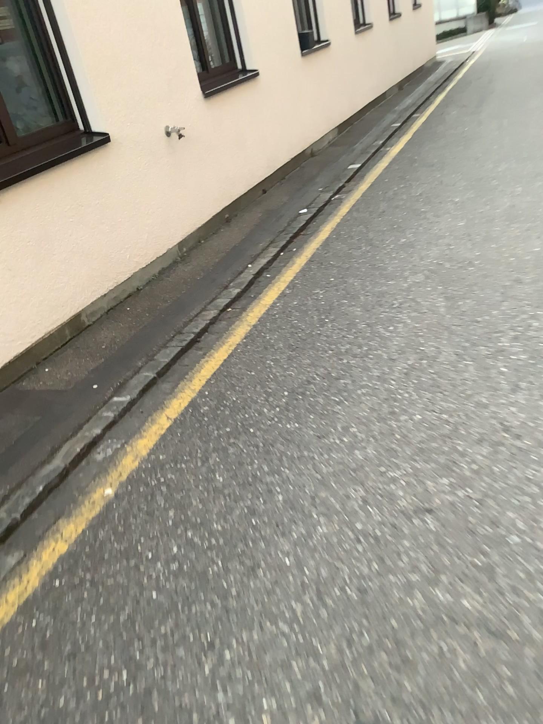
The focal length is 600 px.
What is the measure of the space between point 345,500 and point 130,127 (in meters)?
3.09

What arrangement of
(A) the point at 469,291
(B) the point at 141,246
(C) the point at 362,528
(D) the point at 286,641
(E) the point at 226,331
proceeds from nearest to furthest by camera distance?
(D) the point at 286,641 → (C) the point at 362,528 → (A) the point at 469,291 → (E) the point at 226,331 → (B) the point at 141,246

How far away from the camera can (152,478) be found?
7.46 feet

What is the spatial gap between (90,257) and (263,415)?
1770 millimetres

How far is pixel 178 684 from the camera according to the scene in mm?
1484

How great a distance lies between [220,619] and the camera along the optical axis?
1.64 meters

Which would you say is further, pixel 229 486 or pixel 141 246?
pixel 141 246

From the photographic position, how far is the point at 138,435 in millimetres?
2553

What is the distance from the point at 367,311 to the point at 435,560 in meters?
1.72

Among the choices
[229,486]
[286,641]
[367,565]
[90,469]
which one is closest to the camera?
[286,641]

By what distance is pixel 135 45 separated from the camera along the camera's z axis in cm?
403

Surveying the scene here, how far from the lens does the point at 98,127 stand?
146 inches

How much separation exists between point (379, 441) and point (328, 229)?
2.71 metres

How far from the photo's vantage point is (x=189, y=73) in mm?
4613

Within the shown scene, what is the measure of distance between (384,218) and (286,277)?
44.8 inches

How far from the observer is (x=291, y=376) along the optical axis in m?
2.74

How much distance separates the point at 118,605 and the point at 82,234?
7.90ft

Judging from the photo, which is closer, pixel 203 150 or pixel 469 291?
pixel 469 291

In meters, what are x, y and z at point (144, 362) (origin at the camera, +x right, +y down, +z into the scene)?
(-0.65, 0.04, 3.12)

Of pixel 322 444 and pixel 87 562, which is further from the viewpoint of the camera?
pixel 322 444

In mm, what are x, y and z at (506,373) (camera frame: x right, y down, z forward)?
(933, 76, 2375)

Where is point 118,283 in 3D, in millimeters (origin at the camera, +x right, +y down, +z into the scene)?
(-994, -468, 3947)

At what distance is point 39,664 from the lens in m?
1.63
